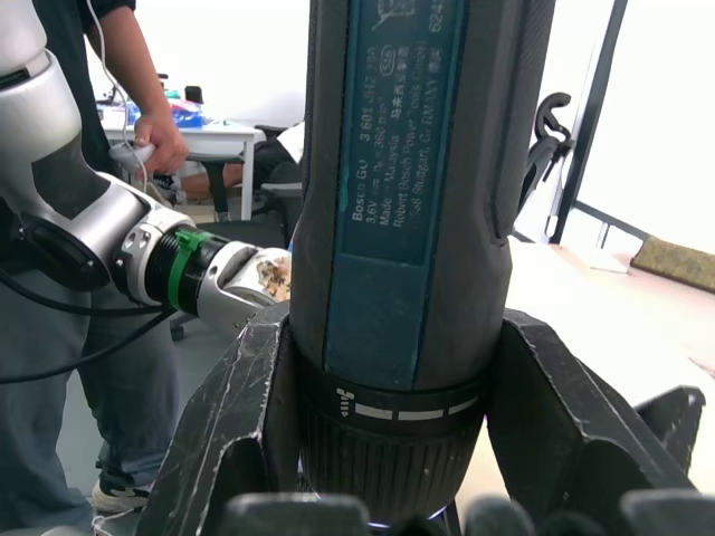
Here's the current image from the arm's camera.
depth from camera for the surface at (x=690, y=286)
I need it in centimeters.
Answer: Roughly 59.9 cm from the viewpoint.
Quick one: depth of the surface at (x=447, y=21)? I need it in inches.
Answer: Around 2.2 in.
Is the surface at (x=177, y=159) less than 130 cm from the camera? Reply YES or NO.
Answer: YES
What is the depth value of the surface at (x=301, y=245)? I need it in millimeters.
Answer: That's 70 mm.
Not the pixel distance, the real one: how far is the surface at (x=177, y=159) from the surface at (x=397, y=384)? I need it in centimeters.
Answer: That's roughly 80.3 cm.
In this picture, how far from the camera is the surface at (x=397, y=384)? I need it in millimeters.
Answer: I'd estimate 70 mm.
